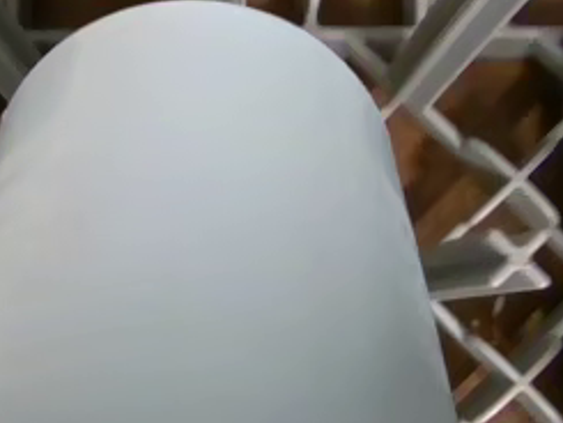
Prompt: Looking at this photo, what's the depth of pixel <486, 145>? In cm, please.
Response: 22.0 cm

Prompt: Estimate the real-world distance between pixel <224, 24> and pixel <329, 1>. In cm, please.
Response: 13.4 cm

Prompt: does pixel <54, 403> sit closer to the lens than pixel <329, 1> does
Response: Yes

